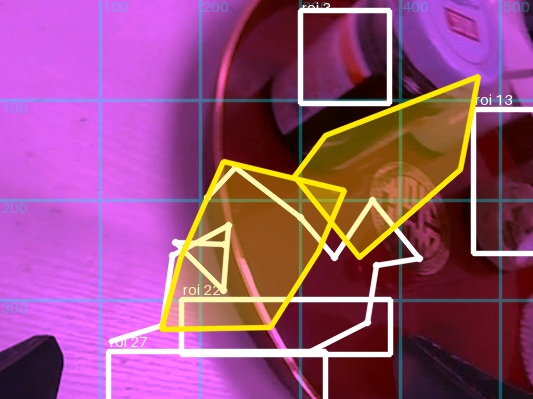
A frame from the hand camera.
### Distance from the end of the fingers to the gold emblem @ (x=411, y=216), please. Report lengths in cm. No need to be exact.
23

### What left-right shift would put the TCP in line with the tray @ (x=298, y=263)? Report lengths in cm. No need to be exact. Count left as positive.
-3

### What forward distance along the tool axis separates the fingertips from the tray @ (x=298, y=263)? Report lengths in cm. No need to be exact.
11

